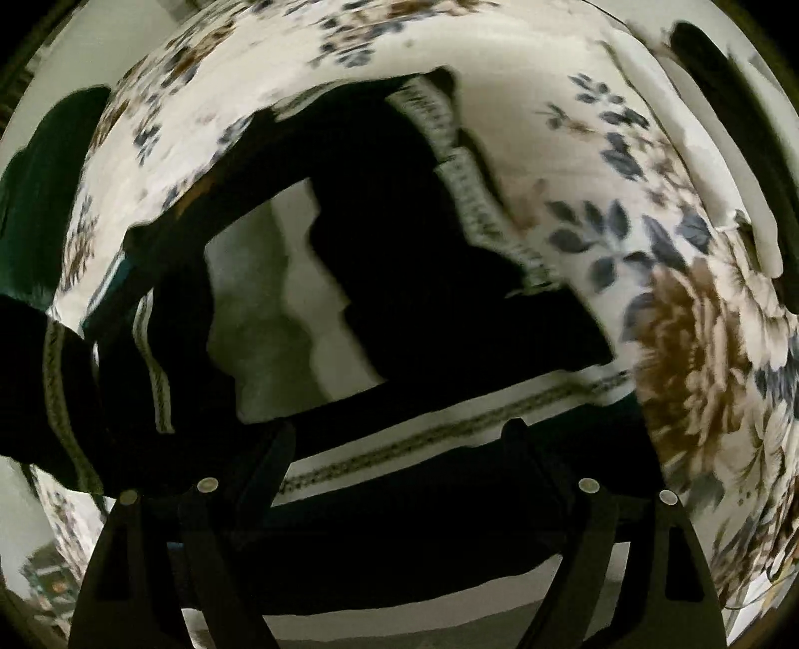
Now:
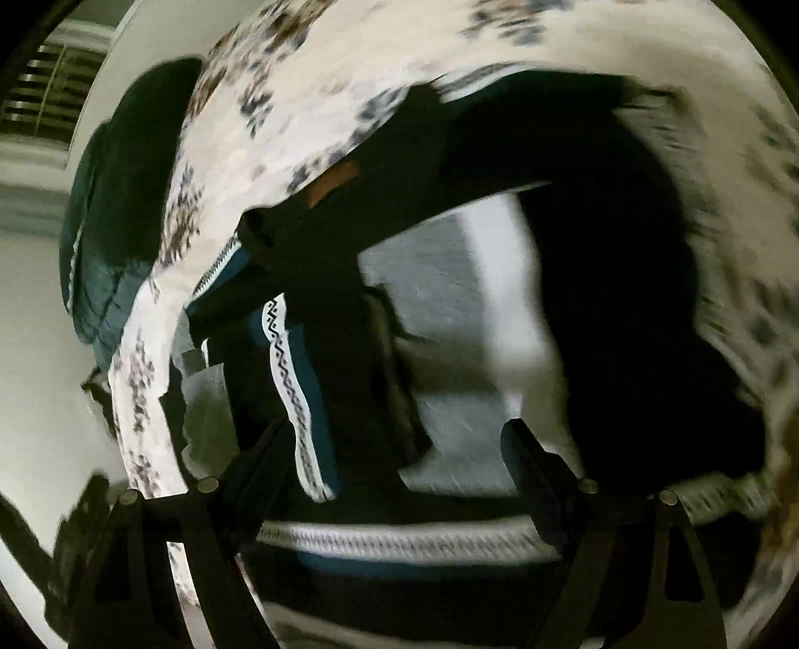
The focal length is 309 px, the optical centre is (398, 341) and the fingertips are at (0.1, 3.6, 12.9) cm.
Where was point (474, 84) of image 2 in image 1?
[301, 103]
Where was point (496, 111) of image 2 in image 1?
[314, 122]
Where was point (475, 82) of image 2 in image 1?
[302, 102]
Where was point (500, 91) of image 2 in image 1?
[317, 106]
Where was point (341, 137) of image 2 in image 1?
[205, 159]
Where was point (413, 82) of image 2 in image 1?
[260, 108]
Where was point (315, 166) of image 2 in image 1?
[183, 185]
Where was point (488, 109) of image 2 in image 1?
[309, 122]
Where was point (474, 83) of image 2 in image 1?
[302, 102]
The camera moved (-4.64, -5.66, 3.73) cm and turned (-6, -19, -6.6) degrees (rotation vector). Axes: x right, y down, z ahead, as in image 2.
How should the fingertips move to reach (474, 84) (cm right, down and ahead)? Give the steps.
Match in image 1: (301, 103)
Lens distortion: too large to triangulate
Estimated depth ≈ 15.8 cm
Right of the camera ≈ 5.4 cm
Down from the camera ≈ -18.4 cm
From the fingertips = (right, down, depth) - fingertips = (5.4, -18.4, 15.8) - (0.1, 3.6, 12.9) = (5.3, -22.0, 2.9) cm
If I closed now, would that point be between the fingertips? no
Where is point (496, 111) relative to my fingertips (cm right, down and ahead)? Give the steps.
Match in image 1: (314, 122)
Lens distortion: too large to triangulate
Estimated depth ≈ 15.0 cm
Right of the camera ≈ 6.3 cm
Down from the camera ≈ -14.7 cm
From the fingertips = (right, down, depth) - fingertips = (6.3, -14.7, 15.0) - (0.1, 3.6, 12.9) = (6.2, -18.3, 2.1) cm
If I closed now, would that point be between the fingertips? no
